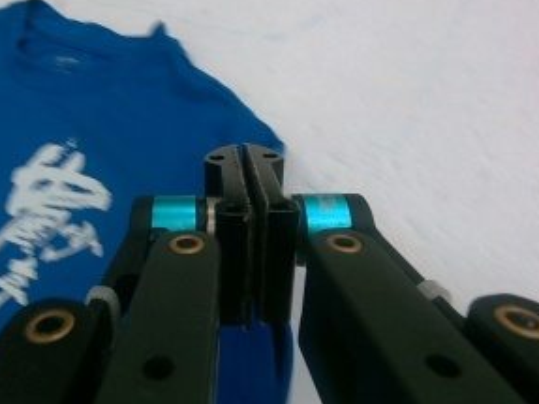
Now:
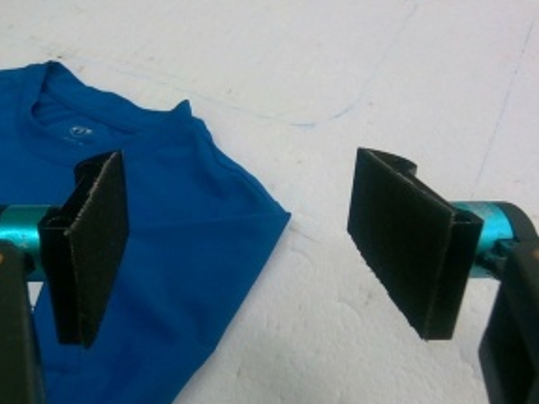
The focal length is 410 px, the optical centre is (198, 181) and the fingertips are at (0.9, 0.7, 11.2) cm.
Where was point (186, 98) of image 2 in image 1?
[163, 22]
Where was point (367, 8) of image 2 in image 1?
out of view
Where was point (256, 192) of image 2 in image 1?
[232, 101]
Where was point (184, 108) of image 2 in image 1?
[161, 31]
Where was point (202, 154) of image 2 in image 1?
[180, 71]
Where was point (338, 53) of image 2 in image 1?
out of view
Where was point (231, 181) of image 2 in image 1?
[209, 92]
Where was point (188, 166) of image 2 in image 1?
[167, 83]
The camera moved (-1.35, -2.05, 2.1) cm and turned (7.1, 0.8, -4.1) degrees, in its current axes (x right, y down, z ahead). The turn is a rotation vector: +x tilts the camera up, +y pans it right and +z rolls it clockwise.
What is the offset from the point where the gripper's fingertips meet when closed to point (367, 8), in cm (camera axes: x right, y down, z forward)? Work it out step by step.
In image 1: out of view, so can't triangulate
Depth ≈ 30.5 cm
Right of the camera ≈ 12.7 cm
Down from the camera ≈ -13.0 cm
Offset = (right, down, depth) - fingertips = (12.7, -13.0, 30.5) - (0.9, 0.7, 11.2) = (11.8, -13.7, 19.3) cm
If I closed now, would that point be between the fingertips? no
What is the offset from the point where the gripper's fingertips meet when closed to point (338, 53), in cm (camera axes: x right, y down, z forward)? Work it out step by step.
In image 1: out of view, so can't triangulate
Depth ≈ 27.5 cm
Right of the camera ≈ 9.5 cm
Down from the camera ≈ -8.7 cm
Offset = (right, down, depth) - fingertips = (9.5, -8.7, 27.5) - (0.9, 0.7, 11.2) = (8.6, -9.4, 16.3) cm
If I closed now, would that point be between the fingertips? no
